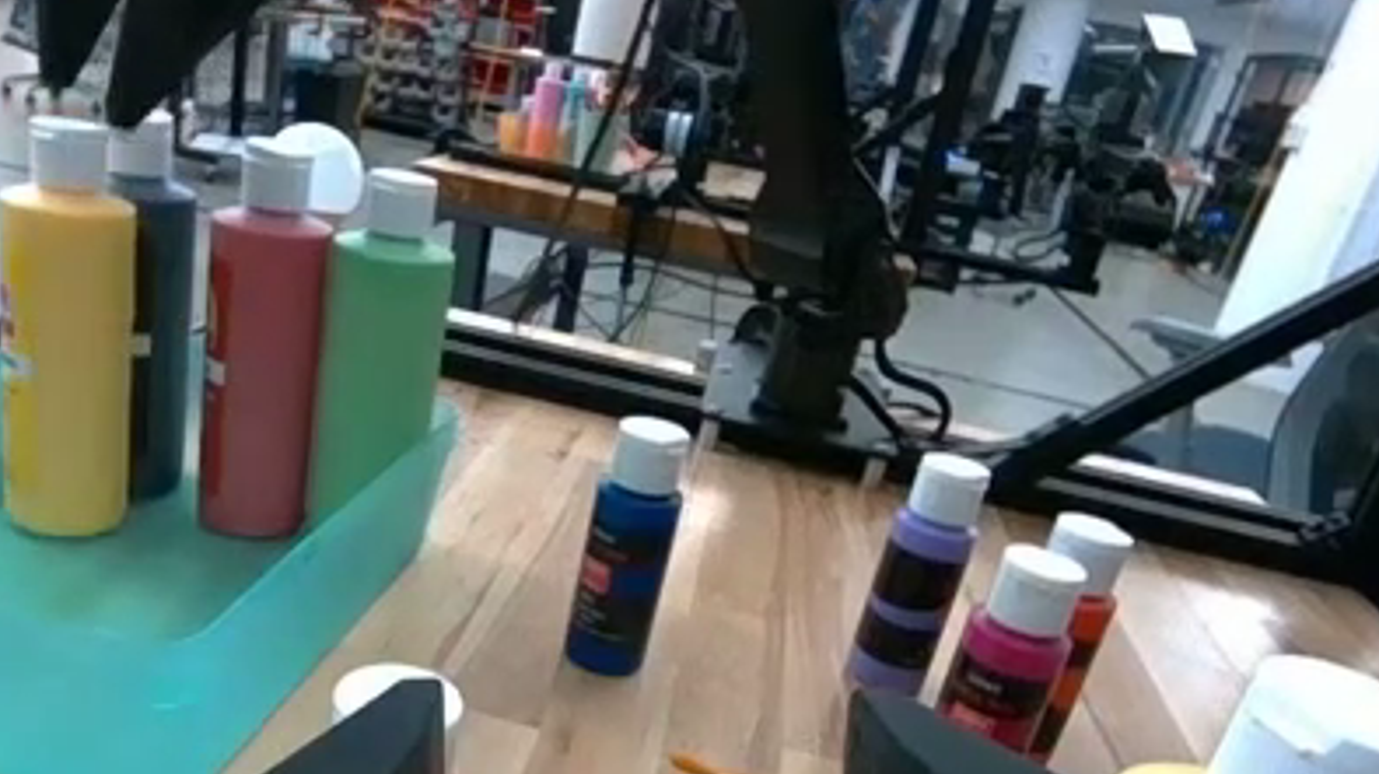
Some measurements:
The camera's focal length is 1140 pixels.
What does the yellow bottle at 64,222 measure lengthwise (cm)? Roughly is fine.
17 cm
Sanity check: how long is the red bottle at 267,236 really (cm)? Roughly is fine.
17 cm
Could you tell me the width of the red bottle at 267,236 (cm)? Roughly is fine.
5 cm
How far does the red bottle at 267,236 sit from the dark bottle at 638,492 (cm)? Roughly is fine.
18 cm
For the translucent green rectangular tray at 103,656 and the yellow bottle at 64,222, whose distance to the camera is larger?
the yellow bottle
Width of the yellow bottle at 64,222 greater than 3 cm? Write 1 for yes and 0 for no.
1
